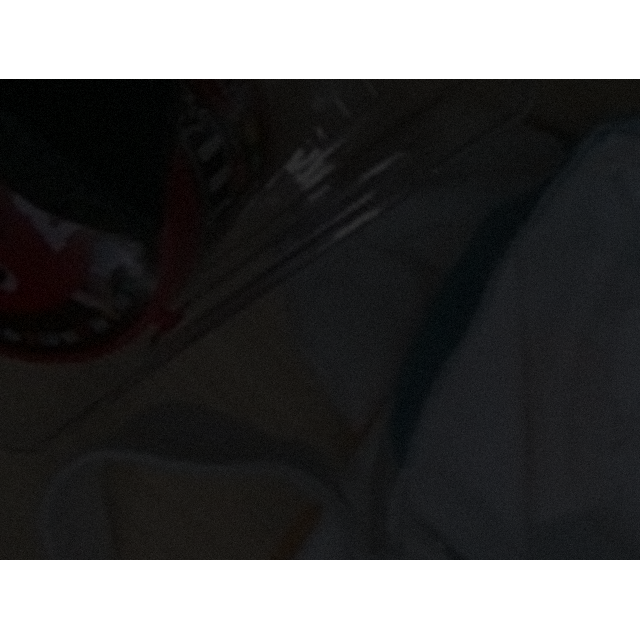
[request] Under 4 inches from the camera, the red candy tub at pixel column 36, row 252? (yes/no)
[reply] no
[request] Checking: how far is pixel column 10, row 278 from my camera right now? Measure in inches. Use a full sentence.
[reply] In this image, the depth of pixel column 10, row 278 is roughly 8.5 inches.
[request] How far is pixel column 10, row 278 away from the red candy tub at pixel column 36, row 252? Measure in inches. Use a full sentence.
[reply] The estimated distance from the red candy tub at pixel column 36, row 252 to pixel column 10, row 278 is 0.4 inches.
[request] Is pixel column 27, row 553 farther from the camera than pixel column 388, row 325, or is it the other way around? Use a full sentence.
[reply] Between pixel column 27, row 553 and pixel column 388, row 325, the more distant from the lens is pixel column 27, row 553.
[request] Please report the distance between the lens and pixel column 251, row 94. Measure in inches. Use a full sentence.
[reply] Pixel column 251, row 94 appears at a camera distance of 10.2 inches.
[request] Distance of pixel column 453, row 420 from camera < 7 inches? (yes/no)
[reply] no
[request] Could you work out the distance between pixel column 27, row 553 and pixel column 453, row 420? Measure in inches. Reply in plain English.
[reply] Straight-line distance, pixel column 27, row 553 to pixel column 453, row 420: 7.8 inches.
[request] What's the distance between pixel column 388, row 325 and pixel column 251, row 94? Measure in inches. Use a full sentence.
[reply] The distance of pixel column 388, row 325 from pixel column 251, row 94 is about 2.9 inches.
